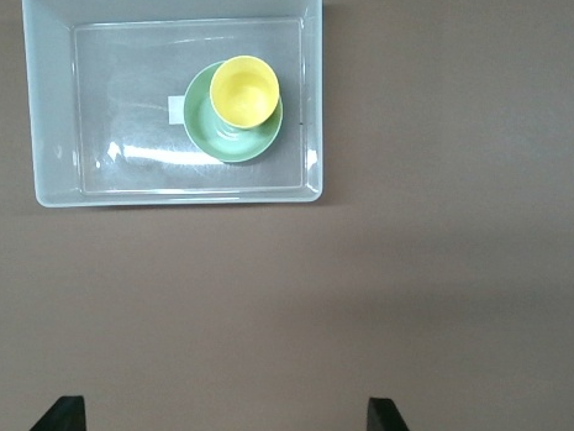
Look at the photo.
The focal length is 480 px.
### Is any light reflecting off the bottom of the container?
Yes, bright reflections are visible on the bottom of the container.

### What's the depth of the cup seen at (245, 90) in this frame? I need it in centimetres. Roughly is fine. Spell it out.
fifty-four centimetres

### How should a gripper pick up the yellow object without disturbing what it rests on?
Pinch its rim and lift straight up.

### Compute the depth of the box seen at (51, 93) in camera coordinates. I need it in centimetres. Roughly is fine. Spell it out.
fifty-six centimetres

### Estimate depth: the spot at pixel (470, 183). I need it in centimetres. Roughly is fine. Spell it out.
sixty-three centimetres

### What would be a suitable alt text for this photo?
A yellow cup sits on a green dish inside a clear plastic bin on a brown surface.

